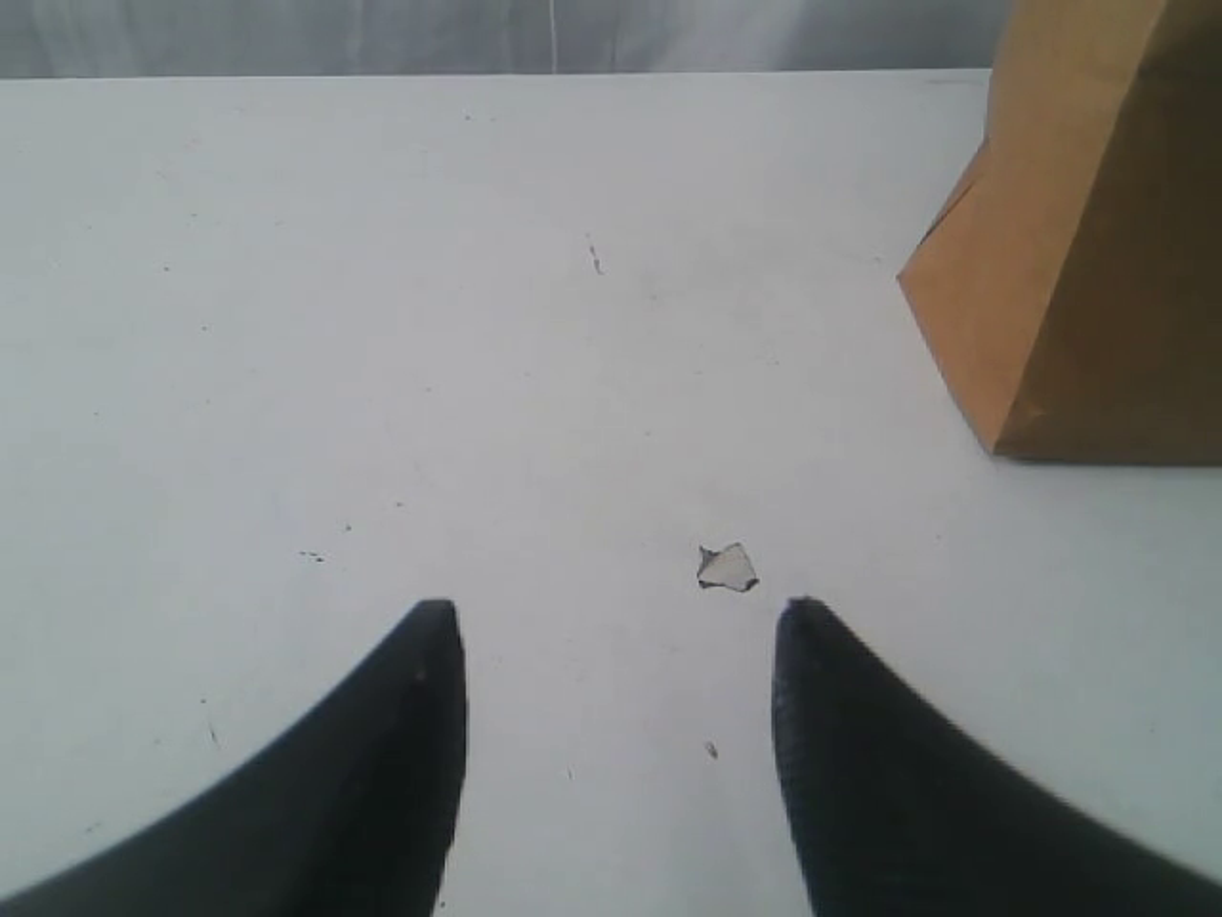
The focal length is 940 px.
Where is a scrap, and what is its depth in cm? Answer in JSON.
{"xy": [726, 564], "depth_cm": 34.3}
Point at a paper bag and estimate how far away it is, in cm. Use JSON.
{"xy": [1081, 251], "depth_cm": 34.4}
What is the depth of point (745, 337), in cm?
45.9
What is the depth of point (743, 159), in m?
0.609
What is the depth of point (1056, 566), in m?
0.352
